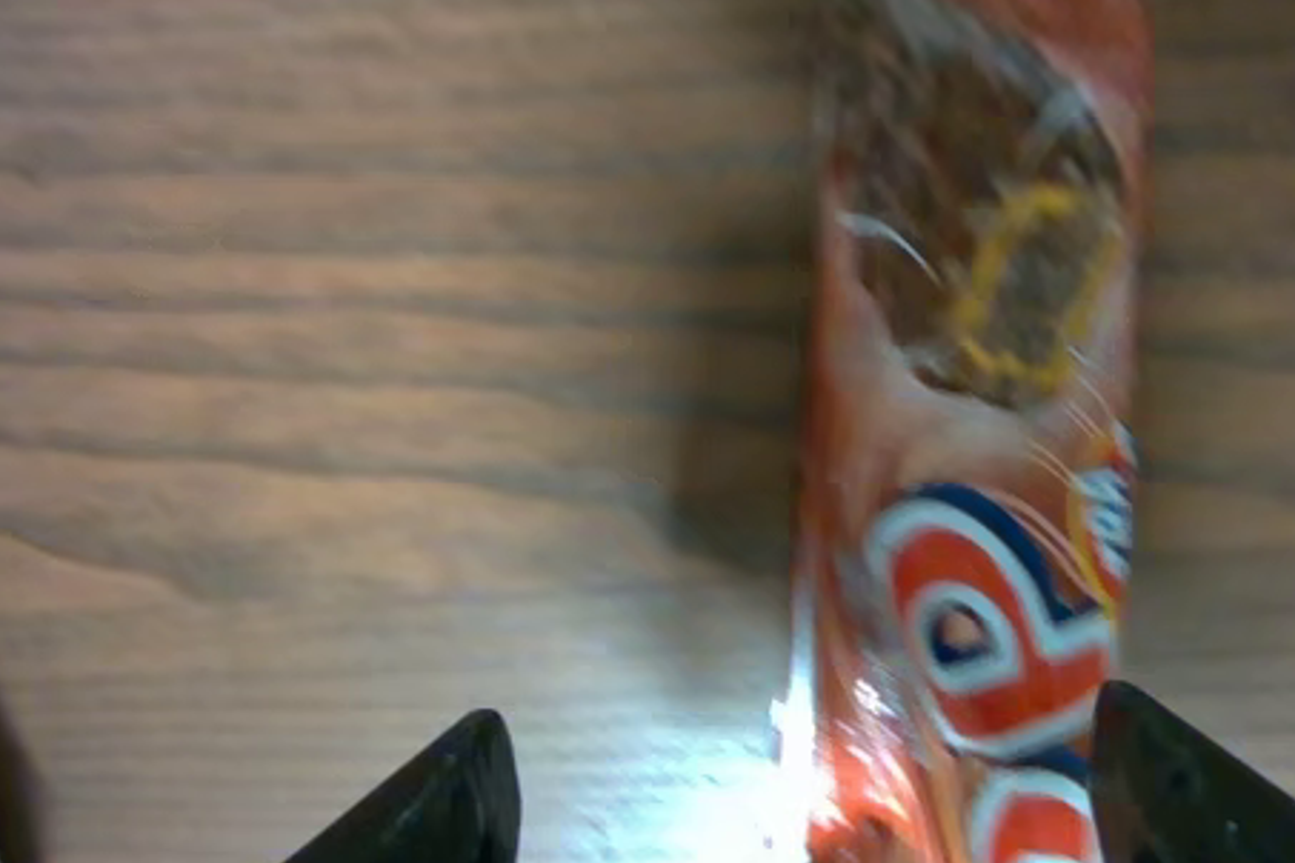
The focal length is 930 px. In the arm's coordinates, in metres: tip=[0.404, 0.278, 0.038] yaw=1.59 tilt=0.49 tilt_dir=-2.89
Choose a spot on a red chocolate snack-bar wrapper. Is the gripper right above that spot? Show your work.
Red chocolate snack-bar wrapper: pixel (970, 464)
Going straight down, the gripper lands at: (801, 731)
Offset right in the picture ≈ 0.021 m
Offset up in the picture ≈ 0.034 m
Picture right, in the arm's axes = (cos(yaw), sin(yaw)) = (cos(1.59), sin(1.59)) = (-0.019, 1.000)
Picture up, in the arm's axes = (-sin(yaw), cos(yaw)) = (-1.000, -0.019)
Move = offset right · picture right + offset up · picture up = 0.021 · (-0.019, 1.000) + 0.034 · (-1.000, -0.019) = (-0.034, 0.020) m
Target = tip + move = (0.404, 0.278) + (-0.034, 0.020) = (0.370, 0.298) m
Distance to move = √((-0.034)² + 0.020²) = 0.039 m
Lined up (within 0.02 m)? 0.039 ≥ 0.02, so no
